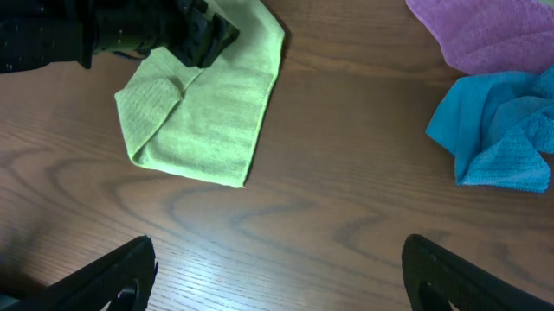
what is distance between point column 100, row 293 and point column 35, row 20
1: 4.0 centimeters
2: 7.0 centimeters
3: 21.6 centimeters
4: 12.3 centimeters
3
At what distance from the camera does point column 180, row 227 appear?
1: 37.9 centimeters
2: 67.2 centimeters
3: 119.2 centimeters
1
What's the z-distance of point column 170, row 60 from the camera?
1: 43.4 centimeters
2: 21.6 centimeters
1
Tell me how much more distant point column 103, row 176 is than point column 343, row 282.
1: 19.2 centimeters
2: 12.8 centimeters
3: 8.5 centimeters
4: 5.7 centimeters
3
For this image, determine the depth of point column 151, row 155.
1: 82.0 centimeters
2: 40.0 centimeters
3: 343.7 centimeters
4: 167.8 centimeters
2
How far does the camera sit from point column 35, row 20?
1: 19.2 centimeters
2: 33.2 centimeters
1
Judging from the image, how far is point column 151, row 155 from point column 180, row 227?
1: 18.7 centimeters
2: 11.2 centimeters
2
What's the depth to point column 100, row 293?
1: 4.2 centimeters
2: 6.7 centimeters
2
